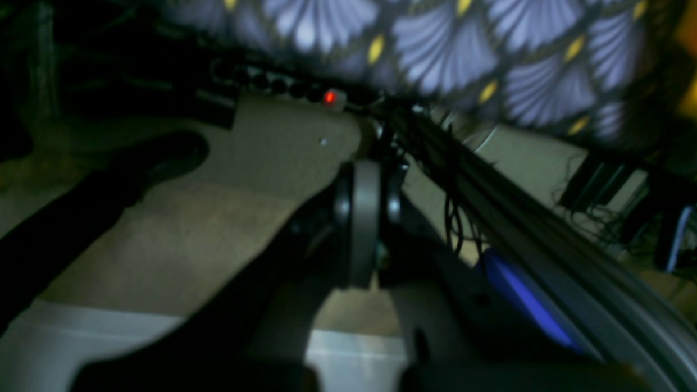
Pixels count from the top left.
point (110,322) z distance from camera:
109.0 centimeters
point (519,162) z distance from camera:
104.6 centimeters
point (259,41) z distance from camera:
8.2 centimeters
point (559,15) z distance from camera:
8.5 centimeters
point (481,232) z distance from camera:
39.9 centimeters
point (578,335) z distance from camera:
24.8 centimeters
